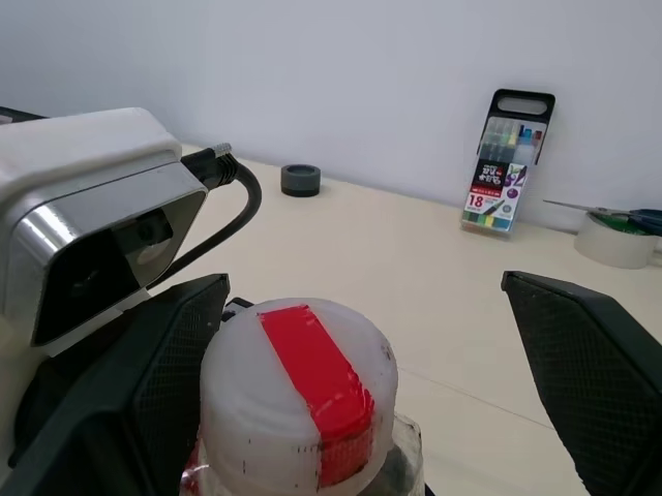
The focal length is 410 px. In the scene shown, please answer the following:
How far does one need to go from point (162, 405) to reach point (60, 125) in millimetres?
66

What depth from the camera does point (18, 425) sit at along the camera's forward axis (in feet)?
0.36

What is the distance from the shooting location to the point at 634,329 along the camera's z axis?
0.223 ft

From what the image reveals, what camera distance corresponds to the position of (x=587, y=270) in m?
0.49

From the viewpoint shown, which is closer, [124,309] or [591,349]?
[591,349]

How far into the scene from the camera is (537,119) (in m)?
0.55

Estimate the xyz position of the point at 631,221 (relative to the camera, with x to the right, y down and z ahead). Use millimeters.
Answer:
(386, -34, 509)

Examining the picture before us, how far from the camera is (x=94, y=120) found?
94 mm

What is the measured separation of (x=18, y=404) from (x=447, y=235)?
51.2 centimetres

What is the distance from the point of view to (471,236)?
557 millimetres

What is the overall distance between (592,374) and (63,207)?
102 mm

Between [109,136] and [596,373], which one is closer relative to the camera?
[596,373]

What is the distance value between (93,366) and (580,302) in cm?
8.4

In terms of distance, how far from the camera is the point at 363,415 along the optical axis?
0.07 metres

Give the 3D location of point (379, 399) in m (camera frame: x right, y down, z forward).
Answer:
(0.009, 0.027, 0.071)

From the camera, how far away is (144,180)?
0.307 ft

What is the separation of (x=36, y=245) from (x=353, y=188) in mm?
633

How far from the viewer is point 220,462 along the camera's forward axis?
0.07 meters

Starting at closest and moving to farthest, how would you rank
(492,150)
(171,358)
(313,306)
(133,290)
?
(171,358)
(313,306)
(133,290)
(492,150)

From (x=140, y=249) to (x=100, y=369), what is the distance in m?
0.05

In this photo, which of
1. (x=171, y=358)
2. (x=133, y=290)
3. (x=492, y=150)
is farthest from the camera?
(x=492, y=150)

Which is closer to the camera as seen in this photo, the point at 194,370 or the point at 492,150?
the point at 194,370

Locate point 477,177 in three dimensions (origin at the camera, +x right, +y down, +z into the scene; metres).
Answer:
(0.207, -0.098, 0.556)
